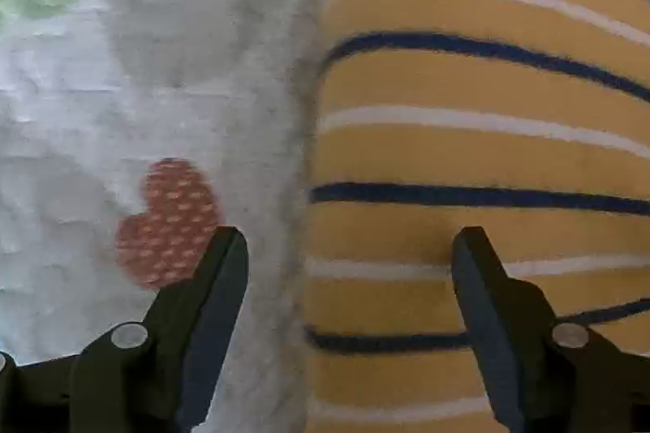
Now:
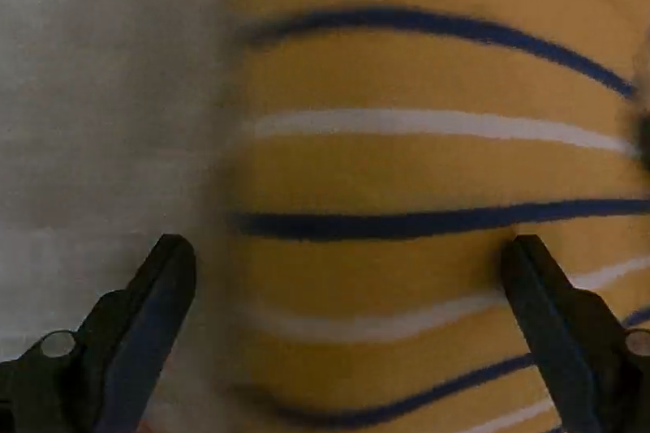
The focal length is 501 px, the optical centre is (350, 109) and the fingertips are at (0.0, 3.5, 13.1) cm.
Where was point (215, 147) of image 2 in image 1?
[303, 45]
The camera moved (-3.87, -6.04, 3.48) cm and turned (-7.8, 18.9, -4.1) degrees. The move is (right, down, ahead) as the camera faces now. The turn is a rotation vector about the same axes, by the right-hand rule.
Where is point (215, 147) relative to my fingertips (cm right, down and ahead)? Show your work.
Match in image 1: (303, 45)
Lens distortion: small
With the camera's turn undone = (303, 45) rotated by (7.8, -18.9, 4.1) degrees = (128, -46)
Shift in y = -46 - 147 = -193 px
Pixels from centre = -46 - 109 = -155 px
Depth = (focal length · move down - pixels from centre · move ahead) / shift = (501 · (-6.04) - (-155) · 3.48) / (-193) = (-3026.04 - (-539.4)) / (-193) = -2486.64 / (-193) = 12.9 cm
Right of the camera = (x - centre x) · depth / focal length = (215 - 350) · 12.9 / 501 = -3.5 cm
Down from the camera = (y - centre y) · depth / focal length = (147 - 109) · 12.9 / 501 = 1.0 cm
From the fingertips = (right, down, depth) - fingertips = (-3.5, 1.0, 12.9) - (0.0, 3.5, 13.1) = (-3.5, -2.5, -0.2) cm
Between the fingers? no
